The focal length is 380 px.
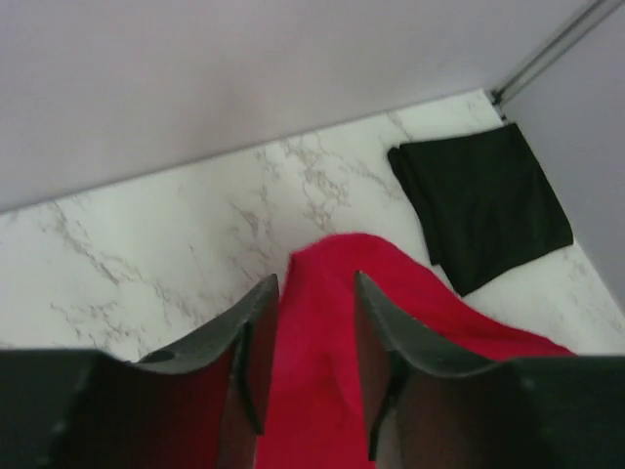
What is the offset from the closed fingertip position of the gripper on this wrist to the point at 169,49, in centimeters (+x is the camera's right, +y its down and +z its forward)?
(-10.4, -15.2, 12.1)

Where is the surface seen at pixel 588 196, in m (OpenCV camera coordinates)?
(0.435, -0.064, 0.609)

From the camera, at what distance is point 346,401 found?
0.378 meters

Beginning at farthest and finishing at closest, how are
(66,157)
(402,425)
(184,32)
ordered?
(66,157), (184,32), (402,425)

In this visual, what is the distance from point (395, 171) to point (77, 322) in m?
0.391

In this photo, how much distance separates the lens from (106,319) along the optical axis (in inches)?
13.68

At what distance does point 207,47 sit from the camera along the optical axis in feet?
0.930

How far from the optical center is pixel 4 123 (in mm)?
264

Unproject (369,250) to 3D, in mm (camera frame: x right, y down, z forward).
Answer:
(59, 16, 437)

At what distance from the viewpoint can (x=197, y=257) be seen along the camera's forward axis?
39.2 cm

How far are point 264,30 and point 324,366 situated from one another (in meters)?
0.305

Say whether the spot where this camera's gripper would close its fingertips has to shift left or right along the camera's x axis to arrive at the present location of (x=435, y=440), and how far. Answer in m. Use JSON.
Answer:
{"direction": "right", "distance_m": 0.019}

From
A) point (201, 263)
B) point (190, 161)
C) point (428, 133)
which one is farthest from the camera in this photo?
point (428, 133)

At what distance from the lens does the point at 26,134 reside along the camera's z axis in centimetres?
28.2

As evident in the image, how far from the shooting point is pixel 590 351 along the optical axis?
20.02 inches

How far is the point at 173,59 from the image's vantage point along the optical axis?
0.918 feet

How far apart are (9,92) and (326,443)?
0.377 metres

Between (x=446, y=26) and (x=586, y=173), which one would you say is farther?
(x=586, y=173)

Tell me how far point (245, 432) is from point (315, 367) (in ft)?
0.992

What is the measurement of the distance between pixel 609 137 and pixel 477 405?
67.6cm

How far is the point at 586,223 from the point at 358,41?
510 millimetres

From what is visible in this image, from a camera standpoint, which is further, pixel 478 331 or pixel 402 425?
pixel 478 331

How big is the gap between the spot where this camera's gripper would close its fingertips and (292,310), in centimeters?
23.7

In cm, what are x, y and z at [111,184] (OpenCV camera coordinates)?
(-21.2, -5.4, 39.0)

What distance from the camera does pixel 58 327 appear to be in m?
0.334

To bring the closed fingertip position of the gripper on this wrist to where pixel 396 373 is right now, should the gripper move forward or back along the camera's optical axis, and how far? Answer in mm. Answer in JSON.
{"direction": "back", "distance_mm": 79}

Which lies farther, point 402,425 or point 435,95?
point 435,95
